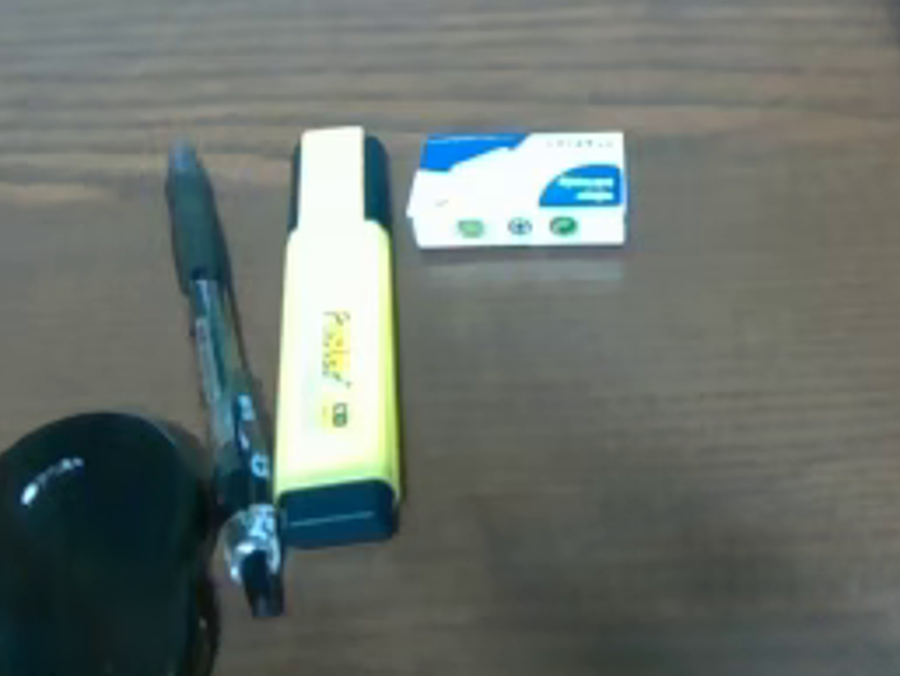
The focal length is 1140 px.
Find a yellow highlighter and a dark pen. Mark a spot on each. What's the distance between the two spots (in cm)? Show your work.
Yellow highlighter: pixel (334, 355), depth: about 24.9 cm
Dark pen: pixel (194, 225), depth: about 28.3 cm
Offset in the image plane: about 5.4 cm
Depth offset = 28.3 - 24.9 = 3.4 cm
Distance = sqrt(offset in the image plane^2 + depth offset^2) = sqrt(5.4^2 + 3.4^2) = 6.4 cm
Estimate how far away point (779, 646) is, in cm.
22.1
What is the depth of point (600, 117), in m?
0.317
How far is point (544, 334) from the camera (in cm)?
27.0
